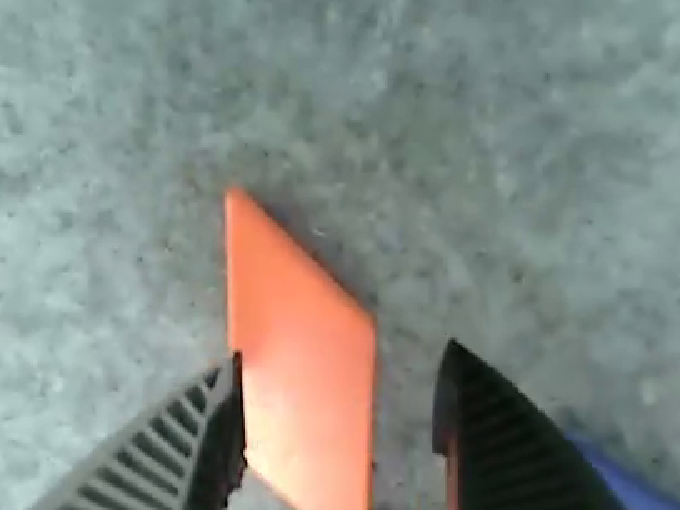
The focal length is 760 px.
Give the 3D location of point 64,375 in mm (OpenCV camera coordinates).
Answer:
(-53, 23, 144)

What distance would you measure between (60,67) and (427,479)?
102mm

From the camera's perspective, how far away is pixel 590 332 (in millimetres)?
145

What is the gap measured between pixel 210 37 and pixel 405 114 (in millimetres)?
36

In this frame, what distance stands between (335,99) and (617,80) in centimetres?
4.8

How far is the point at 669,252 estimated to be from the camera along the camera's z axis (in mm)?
141

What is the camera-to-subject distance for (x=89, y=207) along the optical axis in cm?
13.6

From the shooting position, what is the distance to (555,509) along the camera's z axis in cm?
9.2

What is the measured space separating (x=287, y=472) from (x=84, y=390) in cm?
4.2

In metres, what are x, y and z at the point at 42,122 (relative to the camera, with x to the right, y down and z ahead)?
(-0.052, -0.023, 0.131)

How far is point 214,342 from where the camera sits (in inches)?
5.57

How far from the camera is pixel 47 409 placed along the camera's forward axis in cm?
14.6

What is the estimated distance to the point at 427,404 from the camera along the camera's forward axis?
14.4 centimetres

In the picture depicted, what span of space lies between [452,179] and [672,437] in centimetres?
7.1

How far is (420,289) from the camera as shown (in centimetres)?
13.8

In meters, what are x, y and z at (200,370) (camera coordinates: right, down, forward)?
(-0.027, 0.022, 0.143)

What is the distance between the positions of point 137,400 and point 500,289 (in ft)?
0.237

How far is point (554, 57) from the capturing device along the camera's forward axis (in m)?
0.130
